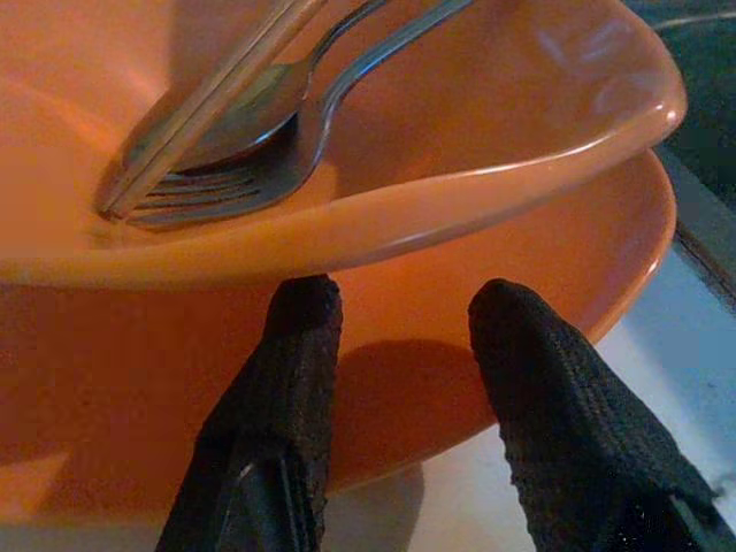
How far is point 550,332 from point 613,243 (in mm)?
68

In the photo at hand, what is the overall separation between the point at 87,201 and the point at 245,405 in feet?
0.29

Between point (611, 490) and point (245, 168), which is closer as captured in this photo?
point (611, 490)

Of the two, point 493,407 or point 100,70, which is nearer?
point 493,407

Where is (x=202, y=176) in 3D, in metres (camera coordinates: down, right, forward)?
(-0.030, -0.049, 0.135)

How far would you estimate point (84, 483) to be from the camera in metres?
0.09

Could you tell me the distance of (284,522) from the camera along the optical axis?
59 millimetres

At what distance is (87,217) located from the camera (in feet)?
0.39

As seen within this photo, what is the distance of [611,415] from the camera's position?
62 mm

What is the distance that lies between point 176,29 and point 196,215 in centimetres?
7.5

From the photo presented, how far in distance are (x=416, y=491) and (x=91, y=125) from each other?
13.4 centimetres

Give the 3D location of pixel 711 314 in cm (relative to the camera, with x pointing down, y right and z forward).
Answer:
(1.0, 10.2, 13.9)

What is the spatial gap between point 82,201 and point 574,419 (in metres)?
0.12

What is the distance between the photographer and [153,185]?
0.12 m

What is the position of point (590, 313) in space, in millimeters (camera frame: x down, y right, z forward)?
(8, 55, 116)

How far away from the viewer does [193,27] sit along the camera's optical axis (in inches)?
6.16

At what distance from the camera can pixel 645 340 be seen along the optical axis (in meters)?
0.13

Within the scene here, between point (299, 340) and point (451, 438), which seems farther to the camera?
point (451, 438)

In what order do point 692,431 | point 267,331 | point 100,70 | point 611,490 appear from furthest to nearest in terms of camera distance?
point 100,70
point 692,431
point 267,331
point 611,490

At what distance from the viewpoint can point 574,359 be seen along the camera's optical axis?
6.9 centimetres

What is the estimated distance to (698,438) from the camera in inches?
4.58

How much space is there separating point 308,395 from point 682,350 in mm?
116

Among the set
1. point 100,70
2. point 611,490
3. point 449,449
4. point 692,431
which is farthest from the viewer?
point 100,70
